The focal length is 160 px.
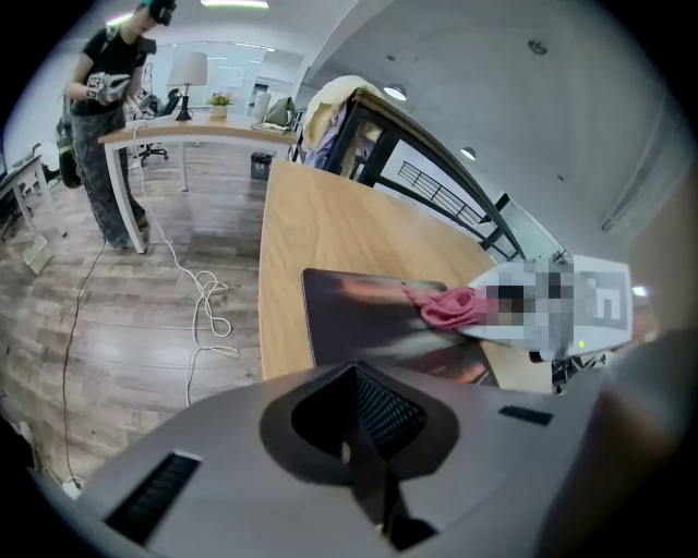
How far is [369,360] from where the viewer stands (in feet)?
0.384

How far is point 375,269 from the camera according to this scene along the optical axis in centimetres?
20.1

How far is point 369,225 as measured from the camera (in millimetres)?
278

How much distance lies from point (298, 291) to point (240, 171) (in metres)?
2.518

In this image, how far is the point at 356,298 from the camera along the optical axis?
153 mm

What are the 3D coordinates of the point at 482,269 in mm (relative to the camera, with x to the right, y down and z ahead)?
(472, -37, 488)

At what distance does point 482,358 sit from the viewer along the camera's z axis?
0.572 feet

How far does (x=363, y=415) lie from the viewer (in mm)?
83

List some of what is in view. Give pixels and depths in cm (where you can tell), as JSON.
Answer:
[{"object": "person", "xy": [110, 119]}, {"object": "garment-draped chair", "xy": [326, 119]}, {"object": "pink cloth", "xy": [447, 305], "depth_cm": 15.2}]

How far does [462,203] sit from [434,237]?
5.955 meters

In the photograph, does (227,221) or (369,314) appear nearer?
(369,314)

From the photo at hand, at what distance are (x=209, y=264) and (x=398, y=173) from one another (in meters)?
6.841

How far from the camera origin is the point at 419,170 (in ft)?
16.526

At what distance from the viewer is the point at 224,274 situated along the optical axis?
0.889 m

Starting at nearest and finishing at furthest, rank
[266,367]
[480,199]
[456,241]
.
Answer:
1. [266,367]
2. [456,241]
3. [480,199]

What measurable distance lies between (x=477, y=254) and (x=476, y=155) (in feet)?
17.815

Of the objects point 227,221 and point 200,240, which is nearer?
point 200,240

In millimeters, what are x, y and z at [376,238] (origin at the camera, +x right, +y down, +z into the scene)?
(45, -68, 257)
